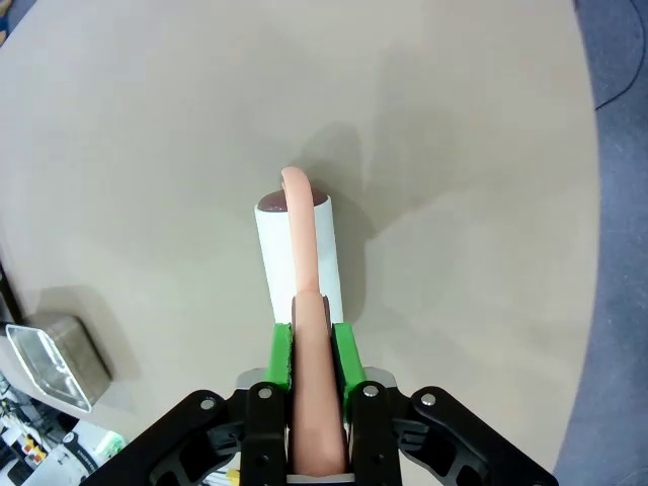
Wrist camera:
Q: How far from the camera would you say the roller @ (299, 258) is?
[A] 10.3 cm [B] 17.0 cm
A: [B] 17.0 cm
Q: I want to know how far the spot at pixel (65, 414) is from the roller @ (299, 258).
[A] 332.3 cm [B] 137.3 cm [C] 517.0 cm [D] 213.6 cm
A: [D] 213.6 cm
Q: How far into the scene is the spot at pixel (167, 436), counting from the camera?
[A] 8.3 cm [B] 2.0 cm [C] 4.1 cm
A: [A] 8.3 cm
